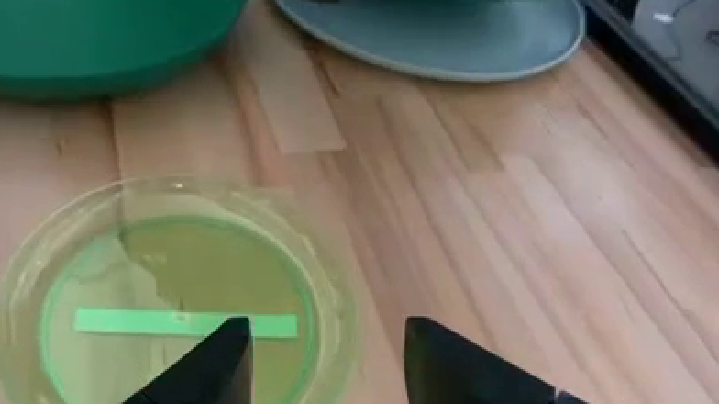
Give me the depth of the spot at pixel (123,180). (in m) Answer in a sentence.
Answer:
The spot at pixel (123,180) lies at roughly 0.300 m from the camera.
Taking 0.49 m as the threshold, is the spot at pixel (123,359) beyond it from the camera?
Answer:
no
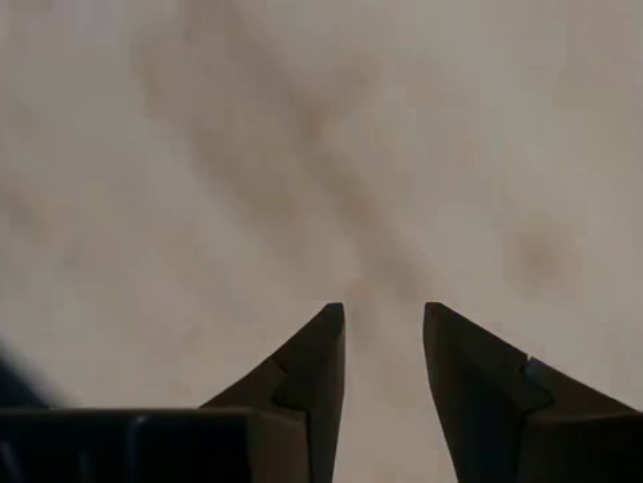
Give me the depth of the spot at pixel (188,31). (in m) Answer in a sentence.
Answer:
The spot at pixel (188,31) lies at roughly 0.192 m from the camera.
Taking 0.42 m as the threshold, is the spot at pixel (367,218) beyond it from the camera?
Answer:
no
